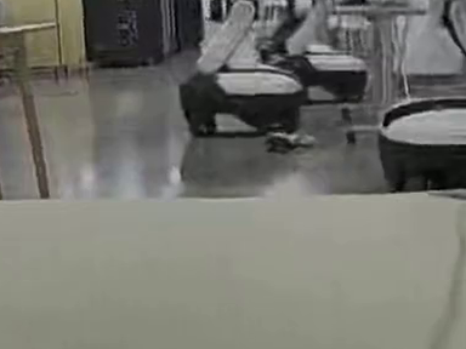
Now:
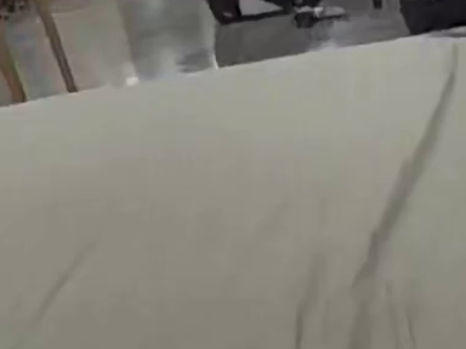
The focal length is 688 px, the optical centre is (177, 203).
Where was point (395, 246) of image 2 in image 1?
out of view
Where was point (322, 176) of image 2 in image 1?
[343, 343]
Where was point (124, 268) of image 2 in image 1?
out of view
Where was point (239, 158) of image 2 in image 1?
[253, 309]
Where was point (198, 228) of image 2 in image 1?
out of view
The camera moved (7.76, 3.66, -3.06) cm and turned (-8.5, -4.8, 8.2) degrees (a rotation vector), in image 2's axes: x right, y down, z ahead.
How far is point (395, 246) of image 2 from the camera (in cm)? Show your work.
Same point in image 1: out of view, so can't triangulate
Estimated depth ≈ 49.1 cm
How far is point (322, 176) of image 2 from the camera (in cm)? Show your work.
Same point in image 1: (343, 343)
Lens distortion: too large to triangulate
Estimated depth ≈ 63.5 cm
